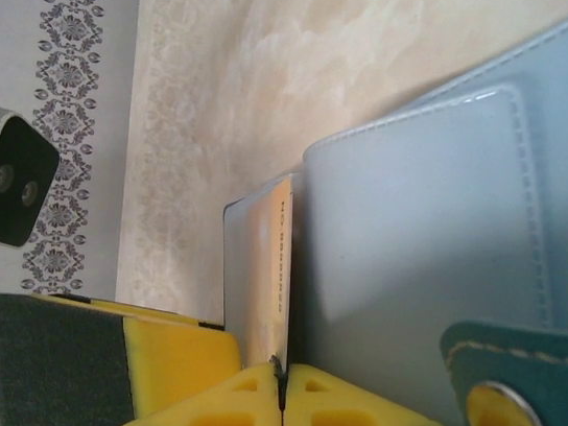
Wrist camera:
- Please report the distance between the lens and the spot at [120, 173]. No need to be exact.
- About 22 inches.
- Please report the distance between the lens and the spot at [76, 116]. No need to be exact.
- About 21 inches.
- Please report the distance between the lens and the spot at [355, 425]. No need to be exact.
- About 3 inches.
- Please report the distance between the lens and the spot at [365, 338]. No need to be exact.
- About 3 inches.
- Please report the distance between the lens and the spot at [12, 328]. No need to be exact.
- About 4 inches.
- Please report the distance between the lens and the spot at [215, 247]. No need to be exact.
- About 8 inches.
